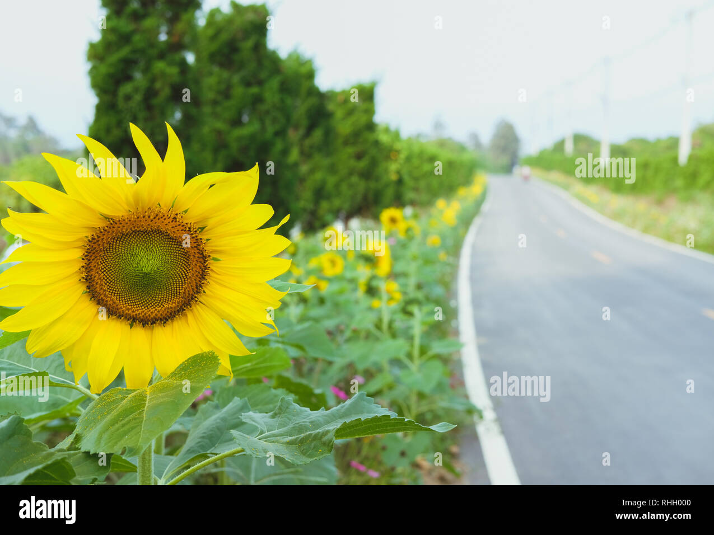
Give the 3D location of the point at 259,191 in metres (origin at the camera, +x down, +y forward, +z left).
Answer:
(-0.91, 7.26, 1.17)

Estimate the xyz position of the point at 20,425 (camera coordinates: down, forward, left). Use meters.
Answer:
(0.16, 0.63, 0.35)

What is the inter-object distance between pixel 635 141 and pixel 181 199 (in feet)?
235

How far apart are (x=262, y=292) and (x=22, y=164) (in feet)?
59.7

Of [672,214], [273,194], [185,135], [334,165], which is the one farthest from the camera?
[672,214]

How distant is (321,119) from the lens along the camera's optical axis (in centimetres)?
1106

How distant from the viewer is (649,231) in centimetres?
1969

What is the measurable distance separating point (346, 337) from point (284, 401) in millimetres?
3631

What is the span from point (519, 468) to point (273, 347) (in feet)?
12.8

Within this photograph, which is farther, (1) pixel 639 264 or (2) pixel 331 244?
(1) pixel 639 264

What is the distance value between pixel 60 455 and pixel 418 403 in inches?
159

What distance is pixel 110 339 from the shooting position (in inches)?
31.5

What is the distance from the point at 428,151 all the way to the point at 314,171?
1391 centimetres

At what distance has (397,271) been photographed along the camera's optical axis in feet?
21.6

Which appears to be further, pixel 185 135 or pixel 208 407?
pixel 185 135

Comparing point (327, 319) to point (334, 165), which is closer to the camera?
point (327, 319)

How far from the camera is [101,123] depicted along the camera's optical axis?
572 centimetres

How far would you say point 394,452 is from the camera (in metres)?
3.50

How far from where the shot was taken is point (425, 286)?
21.9 ft

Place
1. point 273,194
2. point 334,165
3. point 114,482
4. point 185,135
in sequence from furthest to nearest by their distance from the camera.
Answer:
point 334,165, point 273,194, point 185,135, point 114,482

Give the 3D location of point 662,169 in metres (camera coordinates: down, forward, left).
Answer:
(-4.40, 27.39, -13.76)

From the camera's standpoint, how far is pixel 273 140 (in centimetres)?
759

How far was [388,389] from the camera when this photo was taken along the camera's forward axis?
4.46 m
